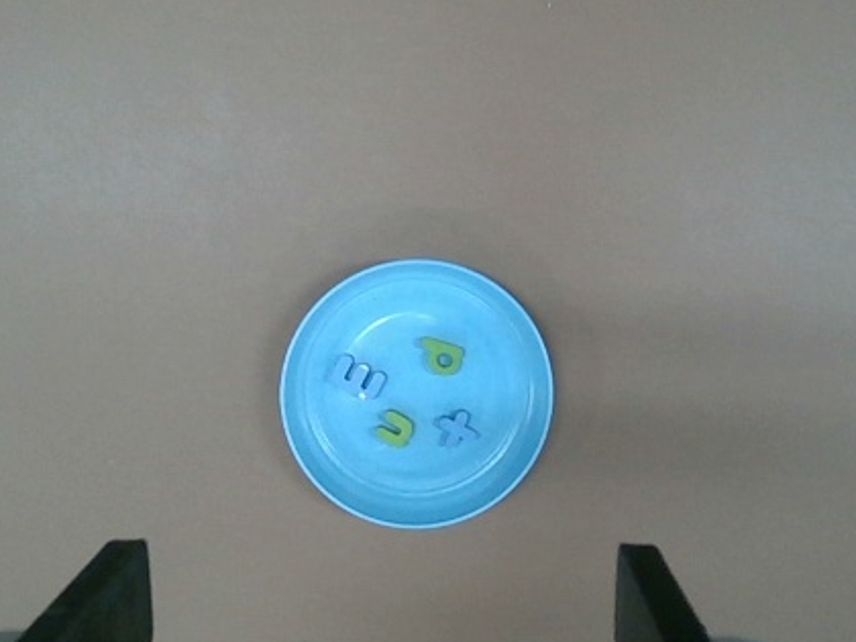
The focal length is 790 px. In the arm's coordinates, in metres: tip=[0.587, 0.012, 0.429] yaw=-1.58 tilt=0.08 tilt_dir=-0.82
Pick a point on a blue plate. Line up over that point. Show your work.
Blue plate: pixel (418, 371)
Spot straight below the gripper: (388, 352)
Error right in the image ≈ 0.022 m
Error up in the image ≈ -0.016 m
Image right, in the arm's axes = (cos(yaw), sin(yaw)) = (cos(-1.58), sin(-1.58)) = (-0.009, -1.000)
Image up, in the arm's axes = (-sin(yaw), cos(yaw)) = (1.000, -0.009)
Move = error right × image right + error up × image up = 0.022 × (-0.009, -1.000) + (-0.016) × (1.000, -0.009) = (-0.016, -0.022) m
New position = tip + move = (0.587, 0.012) + (-0.016, -0.022) = (0.571, -0.010) m
Distance to move = √((-0.016)² + (-0.022)²) = 0.027 m
Lined up before the move (within 0.02 m)? 0.027 ≥ 0.02, so no
